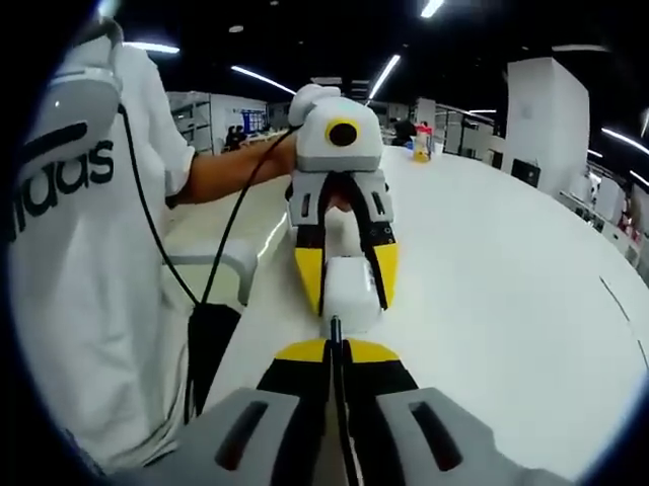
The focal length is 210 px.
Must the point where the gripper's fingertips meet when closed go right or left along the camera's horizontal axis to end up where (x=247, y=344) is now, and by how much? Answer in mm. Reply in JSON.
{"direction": "left", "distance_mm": 76}

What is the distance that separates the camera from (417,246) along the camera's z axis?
256mm

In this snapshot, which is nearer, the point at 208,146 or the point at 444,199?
the point at 444,199

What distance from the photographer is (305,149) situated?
6.72 inches

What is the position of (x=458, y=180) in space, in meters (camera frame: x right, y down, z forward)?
(0.423, -0.230, 0.626)

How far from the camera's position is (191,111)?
3393 mm

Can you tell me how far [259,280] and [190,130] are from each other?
18.181 feet

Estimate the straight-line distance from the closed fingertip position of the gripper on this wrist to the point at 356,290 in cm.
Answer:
3.1

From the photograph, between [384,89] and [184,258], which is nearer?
[184,258]

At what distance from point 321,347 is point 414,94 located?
7.39 meters

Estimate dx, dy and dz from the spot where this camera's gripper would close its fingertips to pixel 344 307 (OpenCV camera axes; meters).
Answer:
(-0.006, -0.015, 0.013)

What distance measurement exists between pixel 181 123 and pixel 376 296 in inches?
216.54

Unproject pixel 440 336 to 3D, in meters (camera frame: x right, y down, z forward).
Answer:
(0.081, 0.069, 0.142)

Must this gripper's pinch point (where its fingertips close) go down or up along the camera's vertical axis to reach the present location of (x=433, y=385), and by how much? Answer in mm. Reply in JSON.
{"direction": "down", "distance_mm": 35}

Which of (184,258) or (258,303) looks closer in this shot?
(258,303)

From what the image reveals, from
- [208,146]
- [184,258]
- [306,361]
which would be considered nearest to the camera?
[306,361]

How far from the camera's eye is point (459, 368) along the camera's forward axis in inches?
4.55

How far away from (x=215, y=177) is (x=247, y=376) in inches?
11.72

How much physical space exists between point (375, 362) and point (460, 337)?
0.322 feet

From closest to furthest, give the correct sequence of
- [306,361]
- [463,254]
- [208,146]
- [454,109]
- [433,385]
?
[306,361], [433,385], [463,254], [208,146], [454,109]

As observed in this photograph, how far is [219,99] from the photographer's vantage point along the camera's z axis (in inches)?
163.94

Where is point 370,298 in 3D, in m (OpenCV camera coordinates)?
(0.023, 0.034, 0.140)

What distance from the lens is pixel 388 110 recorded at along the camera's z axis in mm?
5644

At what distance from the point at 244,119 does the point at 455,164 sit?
680.8 centimetres

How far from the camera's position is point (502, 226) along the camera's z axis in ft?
1.05

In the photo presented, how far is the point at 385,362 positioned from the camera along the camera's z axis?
8.6 cm

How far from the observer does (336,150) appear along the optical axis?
17.3cm
